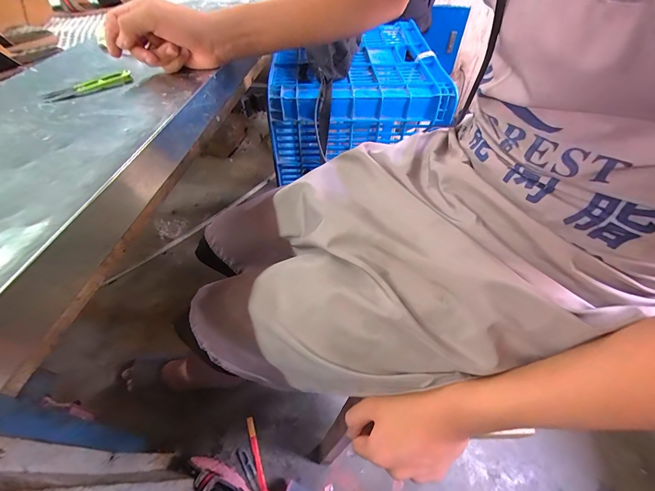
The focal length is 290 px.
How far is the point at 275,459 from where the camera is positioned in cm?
73.5

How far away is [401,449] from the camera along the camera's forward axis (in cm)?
29.3

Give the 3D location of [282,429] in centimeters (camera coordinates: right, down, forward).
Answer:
(-12.0, 49.1, 78.5)

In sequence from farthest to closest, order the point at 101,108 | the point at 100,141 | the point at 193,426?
1. the point at 193,426
2. the point at 101,108
3. the point at 100,141

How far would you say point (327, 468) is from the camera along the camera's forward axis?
2.402ft

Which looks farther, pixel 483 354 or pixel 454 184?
pixel 454 184

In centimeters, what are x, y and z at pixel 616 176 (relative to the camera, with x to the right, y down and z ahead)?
(22.2, -5.3, 22.5)

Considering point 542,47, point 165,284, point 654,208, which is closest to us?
point 542,47

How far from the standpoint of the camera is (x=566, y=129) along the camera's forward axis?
0.229m

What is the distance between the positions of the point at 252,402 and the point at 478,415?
2.297 feet

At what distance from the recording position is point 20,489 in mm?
279

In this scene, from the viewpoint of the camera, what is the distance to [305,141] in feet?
2.207

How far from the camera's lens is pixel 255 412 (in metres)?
0.808

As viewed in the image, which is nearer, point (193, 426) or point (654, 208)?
point (654, 208)

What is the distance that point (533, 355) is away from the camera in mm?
264

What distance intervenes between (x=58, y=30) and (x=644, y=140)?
88.9 centimetres

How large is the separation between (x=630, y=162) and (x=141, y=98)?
47.7 centimetres

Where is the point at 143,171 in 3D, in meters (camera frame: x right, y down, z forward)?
(-0.182, -0.074, 0.291)

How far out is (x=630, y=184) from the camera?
0.727 feet

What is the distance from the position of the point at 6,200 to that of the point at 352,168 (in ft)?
1.196

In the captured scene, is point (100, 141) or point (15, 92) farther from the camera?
point (15, 92)

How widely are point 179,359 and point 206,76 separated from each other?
0.675 meters

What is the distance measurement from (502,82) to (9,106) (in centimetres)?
50.8
